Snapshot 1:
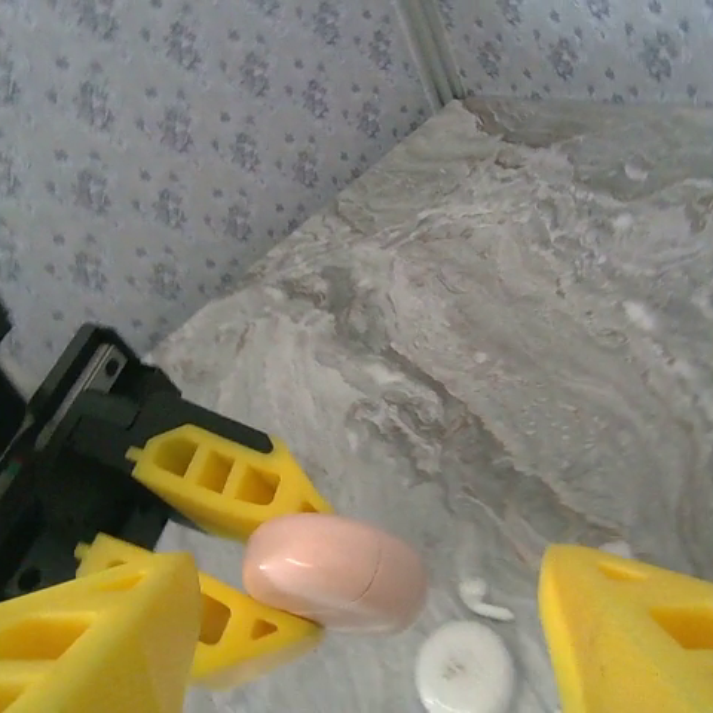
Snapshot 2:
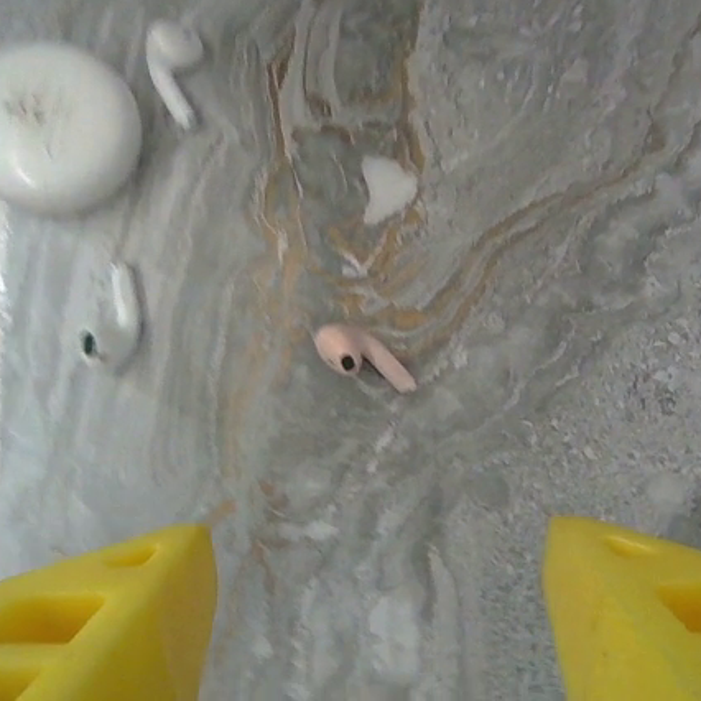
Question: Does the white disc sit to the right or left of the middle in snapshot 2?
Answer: left

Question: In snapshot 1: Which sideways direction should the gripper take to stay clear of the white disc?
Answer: left

